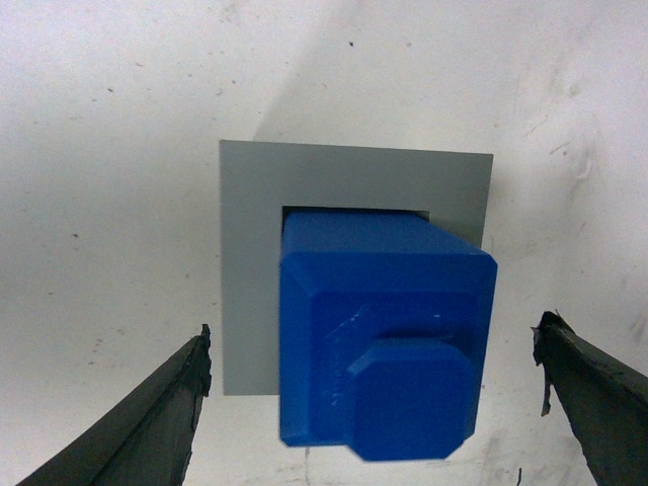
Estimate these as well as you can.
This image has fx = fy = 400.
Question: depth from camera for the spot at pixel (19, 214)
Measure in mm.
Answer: 201 mm

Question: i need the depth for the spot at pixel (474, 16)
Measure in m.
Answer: 0.198 m

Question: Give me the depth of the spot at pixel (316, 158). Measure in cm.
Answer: 13.4 cm

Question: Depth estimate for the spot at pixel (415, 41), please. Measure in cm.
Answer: 19.8 cm

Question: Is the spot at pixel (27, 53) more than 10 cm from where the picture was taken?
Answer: Yes

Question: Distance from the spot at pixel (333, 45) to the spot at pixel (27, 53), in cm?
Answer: 14.3 cm

